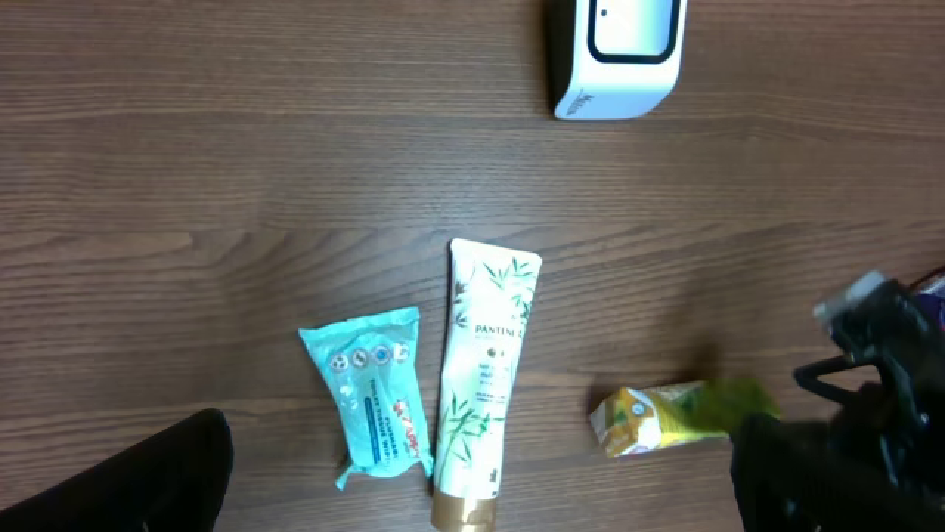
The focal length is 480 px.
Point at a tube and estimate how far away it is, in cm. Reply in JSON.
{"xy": [493, 271], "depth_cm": 37.4}
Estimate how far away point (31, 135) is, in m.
0.329
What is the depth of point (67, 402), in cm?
32.7
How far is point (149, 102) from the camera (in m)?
0.346
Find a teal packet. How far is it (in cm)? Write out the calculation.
Location: (362, 348)
Edges: (358, 317), (390, 477)
Apparent size = √((390 - 358)² + (477 - 317)²) = 163 px
True size ≈ 11.6 cm
Distance = focal length · true size / apparent size = 480 · 11.6 / 163 = 34.2 cm
